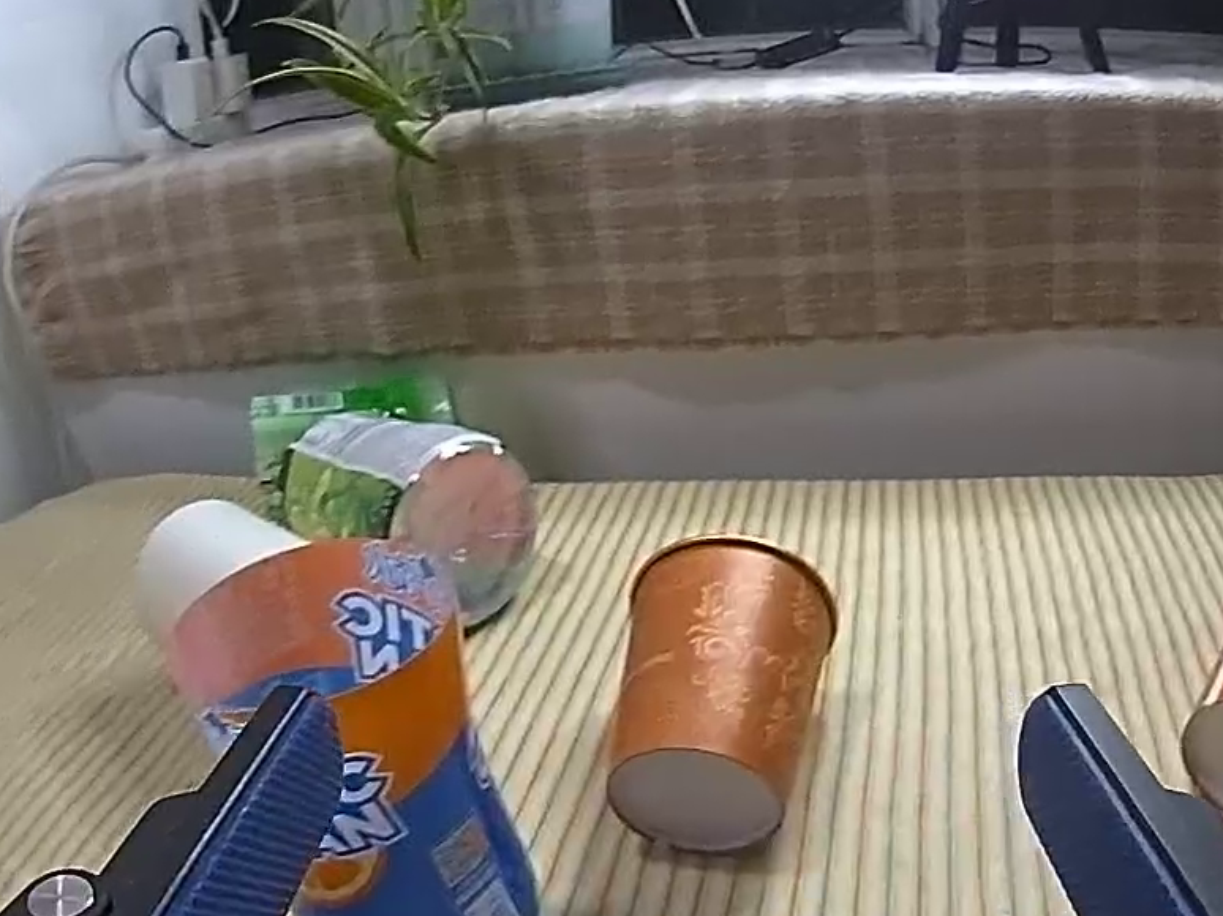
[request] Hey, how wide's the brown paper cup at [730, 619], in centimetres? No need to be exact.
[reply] 6 cm
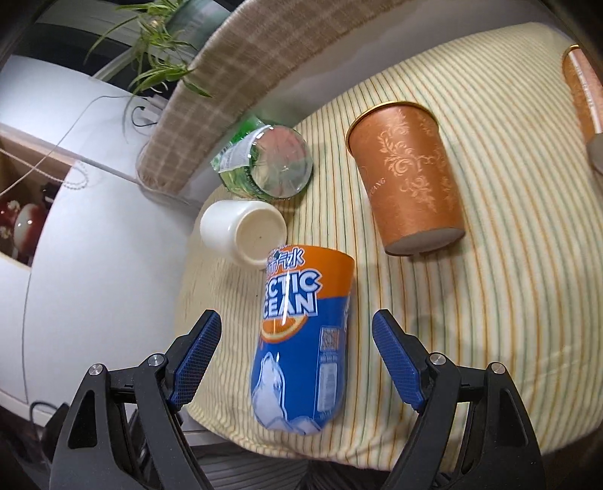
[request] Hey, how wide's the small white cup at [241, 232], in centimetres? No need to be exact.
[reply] 6 cm
